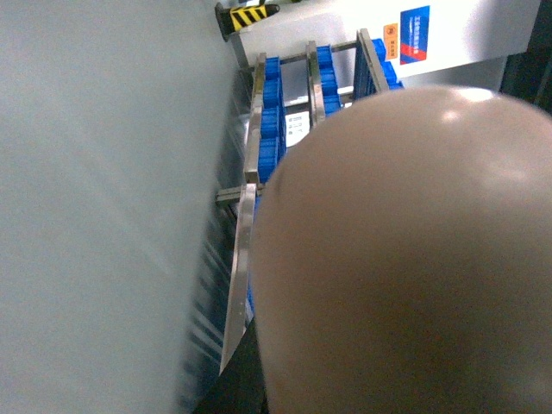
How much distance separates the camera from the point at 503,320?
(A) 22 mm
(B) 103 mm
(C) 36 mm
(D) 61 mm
(D) 61 mm
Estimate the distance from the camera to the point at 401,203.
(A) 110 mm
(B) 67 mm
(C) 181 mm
(B) 67 mm
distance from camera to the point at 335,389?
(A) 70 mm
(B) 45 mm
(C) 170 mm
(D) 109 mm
(A) 70 mm
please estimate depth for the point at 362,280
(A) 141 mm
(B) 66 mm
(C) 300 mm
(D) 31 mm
(B) 66 mm
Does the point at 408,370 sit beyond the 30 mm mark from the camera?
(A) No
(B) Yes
(B) Yes
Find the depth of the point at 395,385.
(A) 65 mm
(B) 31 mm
(A) 65 mm
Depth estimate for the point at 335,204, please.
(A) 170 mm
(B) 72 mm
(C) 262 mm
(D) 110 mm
(B) 72 mm
